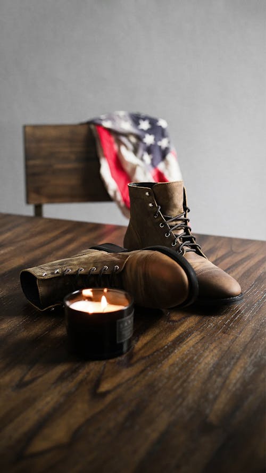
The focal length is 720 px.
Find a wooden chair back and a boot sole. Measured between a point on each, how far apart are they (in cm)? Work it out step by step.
Wooden chair back: at (61, 166), depth: about 192.4 cm
Boot sole: at (170, 255), depth: about 102.2 cm
Difference in the image plane: about 32.4 cm
Depth difference = 192.4 - 102.2 = 90.2 cm
Straight-line distance = sqrt(difference in the image plane^2 + depth difference^2) = sqrt(32.4^2 + 90.2^2) = 95.8 cm
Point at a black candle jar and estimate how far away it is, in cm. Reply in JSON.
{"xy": [99, 322], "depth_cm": 94.9}
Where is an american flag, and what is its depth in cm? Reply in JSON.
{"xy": [133, 152], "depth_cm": 200.4}
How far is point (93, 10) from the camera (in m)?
2.57
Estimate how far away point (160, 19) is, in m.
2.63
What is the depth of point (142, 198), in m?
1.16
